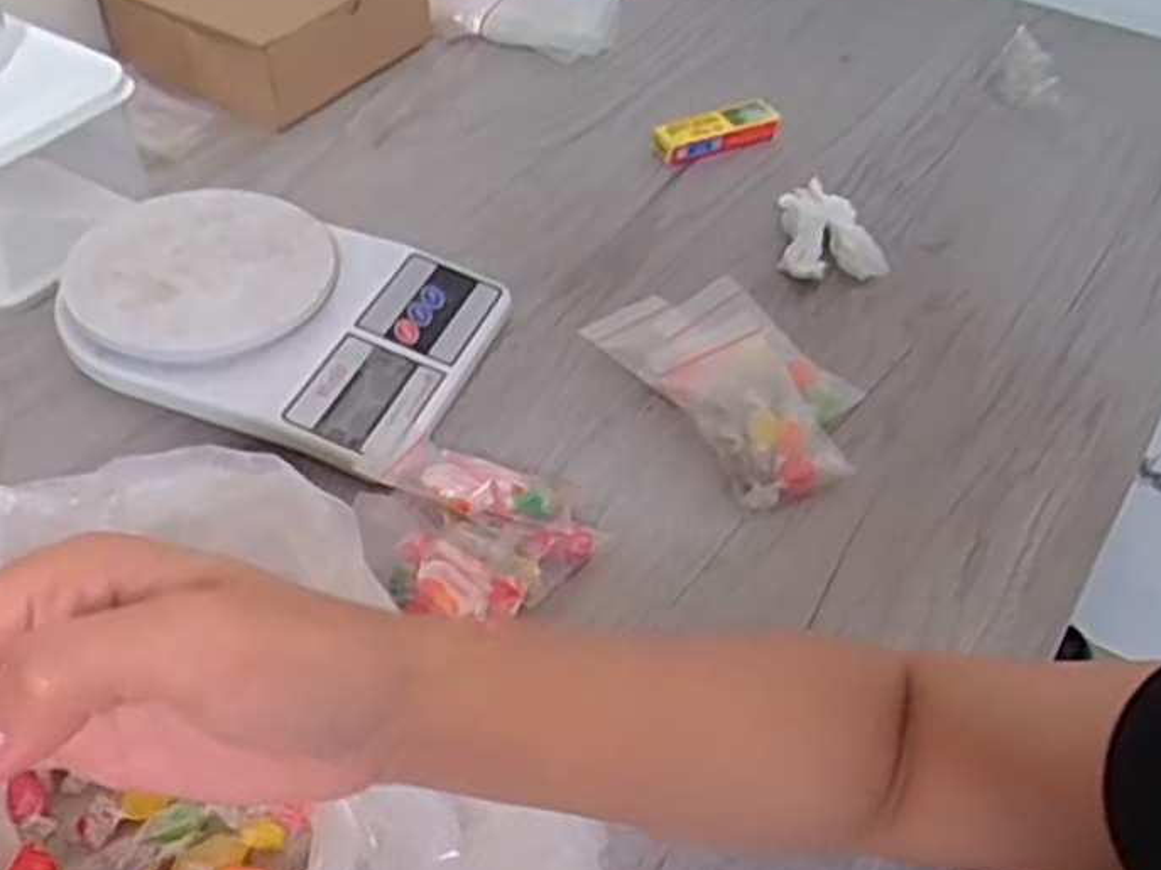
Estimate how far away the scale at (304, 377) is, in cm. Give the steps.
Edges: (70, 253), (461, 392)
Real size ≈ 21.0 cm
Apparent size = √((461 − 70)² + (392 − 253)²) = 415 px
Focal length ≈ 1060 px
Depth = focal length × real size / apparent size = 1060 × 21.0 / 415 = 53.6 cm
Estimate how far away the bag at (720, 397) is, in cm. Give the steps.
Edges: (650, 296), (832, 484)
Real size ≈ 12.8 cm
Apparent size = √((832 − 650)² + (484 − 296)²) = 262 px
Depth = focal length × real size / apparent size = 1060 × 12.8 / 262 = 51.8 cm
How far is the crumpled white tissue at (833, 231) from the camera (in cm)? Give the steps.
Edges: (777, 263), (888, 263)
Real size ≈ 6.2 cm
Apparent size = 888 − 777 = 111 px
Depth = focal length × real size / apparent size = 1060 × 6.2 / 111 = 59.2 cm
